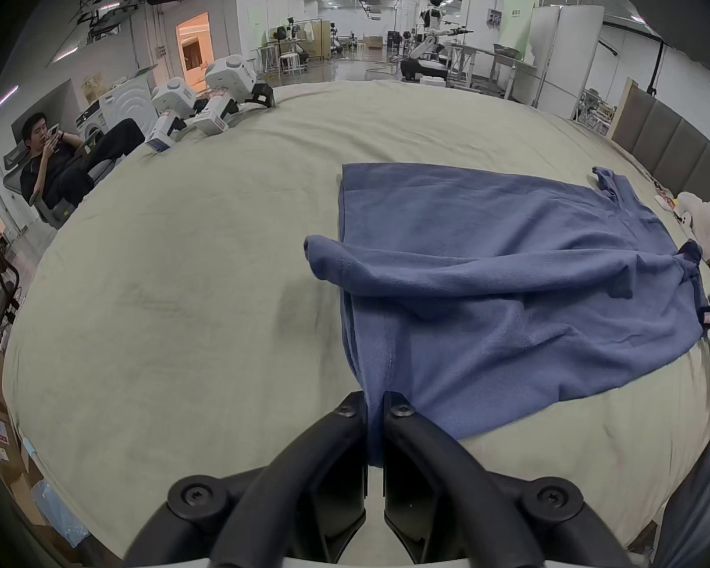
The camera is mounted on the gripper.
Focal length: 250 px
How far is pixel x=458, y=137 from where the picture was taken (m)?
0.354 meters
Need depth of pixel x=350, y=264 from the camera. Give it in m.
0.148 meters
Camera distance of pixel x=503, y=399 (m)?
0.123 meters
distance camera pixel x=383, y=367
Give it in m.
0.124 meters
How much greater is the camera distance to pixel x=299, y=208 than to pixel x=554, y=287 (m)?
0.090 meters
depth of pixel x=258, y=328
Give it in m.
0.166 meters
